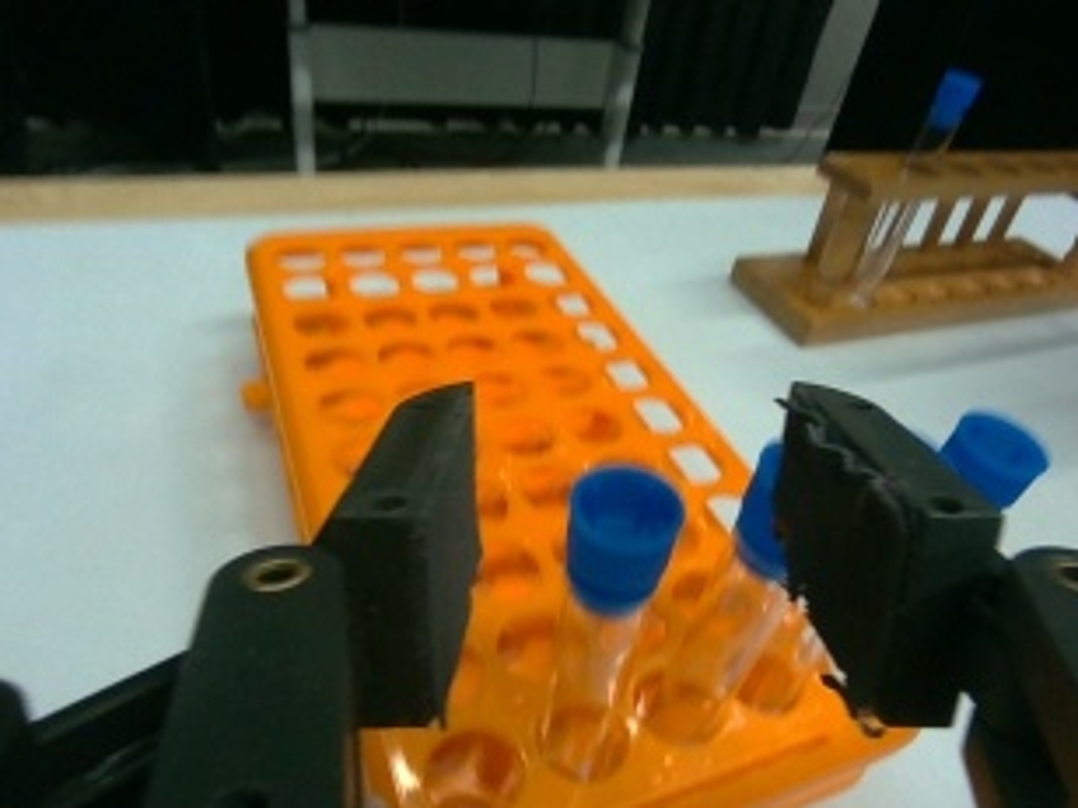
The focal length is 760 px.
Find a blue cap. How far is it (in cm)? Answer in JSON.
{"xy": [624, 498], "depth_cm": 11.1}
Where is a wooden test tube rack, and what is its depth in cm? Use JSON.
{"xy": [971, 274], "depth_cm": 44.9}
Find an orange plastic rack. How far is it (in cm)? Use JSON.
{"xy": [397, 309], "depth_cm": 26.4}
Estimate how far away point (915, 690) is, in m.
0.077
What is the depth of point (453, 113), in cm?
219.3
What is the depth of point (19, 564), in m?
0.218
